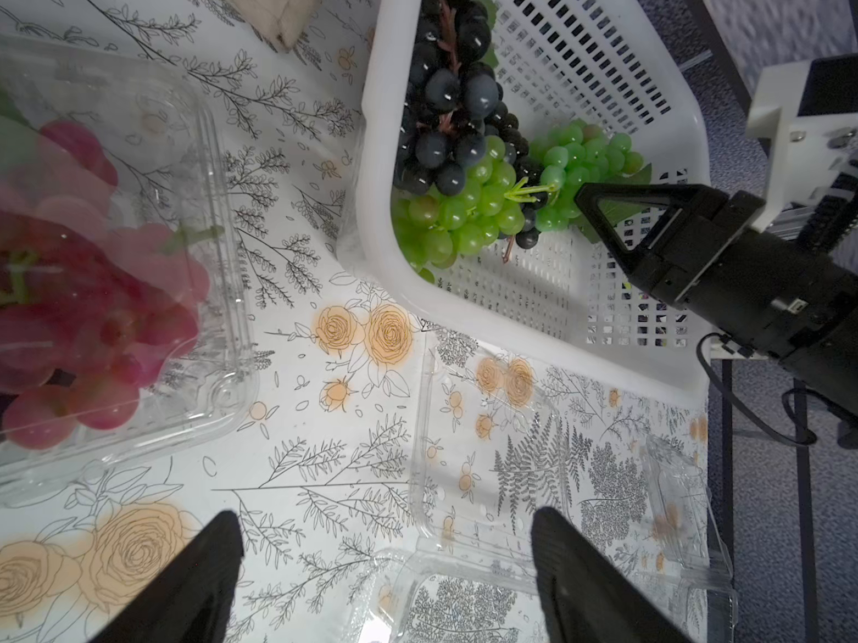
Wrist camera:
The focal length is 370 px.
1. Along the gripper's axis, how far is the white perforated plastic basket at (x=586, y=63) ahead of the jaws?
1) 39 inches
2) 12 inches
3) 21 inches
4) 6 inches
2
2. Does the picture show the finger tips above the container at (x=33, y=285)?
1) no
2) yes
1
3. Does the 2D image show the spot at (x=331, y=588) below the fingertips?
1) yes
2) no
1
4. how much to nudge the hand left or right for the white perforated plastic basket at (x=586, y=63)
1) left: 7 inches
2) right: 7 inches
2
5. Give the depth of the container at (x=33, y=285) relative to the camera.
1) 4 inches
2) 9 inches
1
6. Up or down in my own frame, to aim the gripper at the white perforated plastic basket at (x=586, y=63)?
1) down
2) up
2
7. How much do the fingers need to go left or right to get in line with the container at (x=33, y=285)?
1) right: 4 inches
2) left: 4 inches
2
